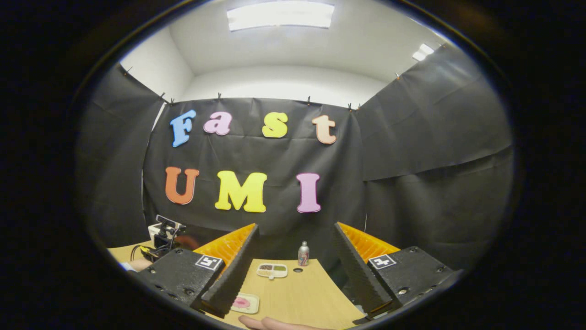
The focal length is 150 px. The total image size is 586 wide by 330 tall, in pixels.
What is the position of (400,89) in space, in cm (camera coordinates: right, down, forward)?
(66.5, -54.6, 60.3)

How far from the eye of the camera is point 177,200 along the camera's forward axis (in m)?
0.82

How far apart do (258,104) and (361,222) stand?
133.7 centimetres

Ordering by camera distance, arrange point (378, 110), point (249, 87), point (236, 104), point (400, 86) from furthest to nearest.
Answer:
point (249, 87), point (236, 104), point (378, 110), point (400, 86)

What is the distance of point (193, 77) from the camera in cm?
151.1

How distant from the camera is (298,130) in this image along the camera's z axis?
1091mm

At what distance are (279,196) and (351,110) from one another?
1.05m

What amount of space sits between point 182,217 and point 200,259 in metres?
1.11

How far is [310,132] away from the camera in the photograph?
1.09m

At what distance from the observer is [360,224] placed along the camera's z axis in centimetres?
97.7

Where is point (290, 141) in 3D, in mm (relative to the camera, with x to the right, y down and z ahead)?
(-16, -214, 1071)

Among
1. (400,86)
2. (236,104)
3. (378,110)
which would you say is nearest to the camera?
(400,86)

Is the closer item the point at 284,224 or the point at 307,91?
the point at 284,224

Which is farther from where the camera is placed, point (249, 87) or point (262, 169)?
point (249, 87)

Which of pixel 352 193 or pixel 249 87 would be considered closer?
pixel 352 193

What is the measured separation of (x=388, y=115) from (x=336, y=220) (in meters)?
0.91

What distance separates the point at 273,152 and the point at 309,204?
47.9cm

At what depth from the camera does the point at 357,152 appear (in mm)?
1093

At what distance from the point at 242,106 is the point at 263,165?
58.8 cm

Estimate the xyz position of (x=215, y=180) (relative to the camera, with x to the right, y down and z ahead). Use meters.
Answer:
(-0.544, 0.105, 0.929)

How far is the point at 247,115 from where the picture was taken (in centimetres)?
105.4

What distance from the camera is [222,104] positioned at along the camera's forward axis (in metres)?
1.03

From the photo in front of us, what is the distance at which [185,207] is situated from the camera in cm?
82.6
